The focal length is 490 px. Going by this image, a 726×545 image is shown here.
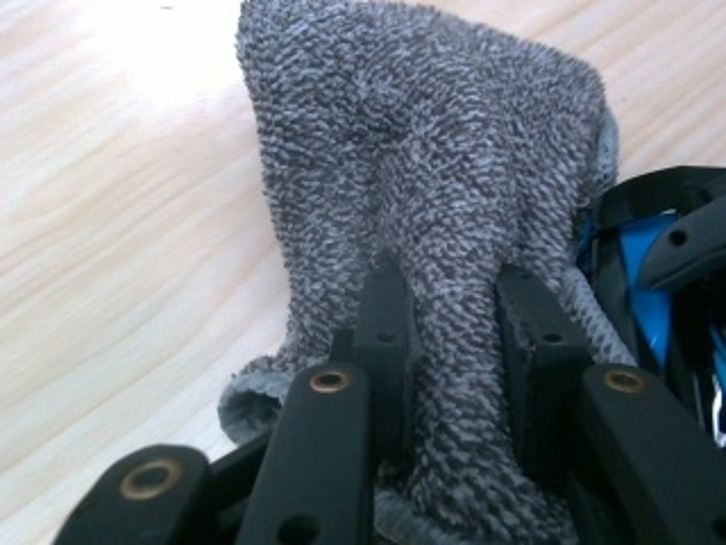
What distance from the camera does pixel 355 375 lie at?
0.067 meters

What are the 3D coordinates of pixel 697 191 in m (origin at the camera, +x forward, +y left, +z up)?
(0.103, -0.074, 0.018)

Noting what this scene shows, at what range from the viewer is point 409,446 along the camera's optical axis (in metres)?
0.075

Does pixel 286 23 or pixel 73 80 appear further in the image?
pixel 73 80

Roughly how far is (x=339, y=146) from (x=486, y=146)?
0.089 feet

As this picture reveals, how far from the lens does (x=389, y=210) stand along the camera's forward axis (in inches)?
3.55

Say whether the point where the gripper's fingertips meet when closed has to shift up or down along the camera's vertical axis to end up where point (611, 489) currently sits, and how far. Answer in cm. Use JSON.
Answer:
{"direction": "down", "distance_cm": 1.8}

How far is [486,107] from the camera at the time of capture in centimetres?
8.7

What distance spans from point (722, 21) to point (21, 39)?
24.7 cm

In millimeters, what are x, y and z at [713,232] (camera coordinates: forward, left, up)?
(88, -67, 8)

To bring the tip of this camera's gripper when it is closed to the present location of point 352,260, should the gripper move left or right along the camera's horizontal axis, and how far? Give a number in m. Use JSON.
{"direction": "left", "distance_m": 0.020}

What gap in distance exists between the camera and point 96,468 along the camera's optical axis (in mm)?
120

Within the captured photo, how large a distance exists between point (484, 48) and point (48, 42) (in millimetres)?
149

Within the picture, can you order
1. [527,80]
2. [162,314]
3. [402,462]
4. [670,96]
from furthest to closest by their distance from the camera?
[670,96]
[162,314]
[527,80]
[402,462]

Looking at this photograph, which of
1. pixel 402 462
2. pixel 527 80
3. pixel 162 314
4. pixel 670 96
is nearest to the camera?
pixel 402 462

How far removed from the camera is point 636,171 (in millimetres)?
147

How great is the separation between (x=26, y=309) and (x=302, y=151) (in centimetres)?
9.5

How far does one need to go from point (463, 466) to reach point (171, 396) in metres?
0.083

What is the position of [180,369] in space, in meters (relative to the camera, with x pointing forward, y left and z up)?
(0.129, 0.046, -0.025)

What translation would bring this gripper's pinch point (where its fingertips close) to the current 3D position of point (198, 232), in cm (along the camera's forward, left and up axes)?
(3.1, 6.5, 1.9)

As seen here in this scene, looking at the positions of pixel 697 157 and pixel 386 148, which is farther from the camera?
pixel 697 157

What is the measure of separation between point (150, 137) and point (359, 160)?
0.093 m

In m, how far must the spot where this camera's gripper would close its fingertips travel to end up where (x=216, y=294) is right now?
0.062

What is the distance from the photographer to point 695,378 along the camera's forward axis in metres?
0.094

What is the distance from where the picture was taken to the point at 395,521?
0.247 feet

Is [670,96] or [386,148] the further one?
[670,96]

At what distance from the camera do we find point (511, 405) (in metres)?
0.075
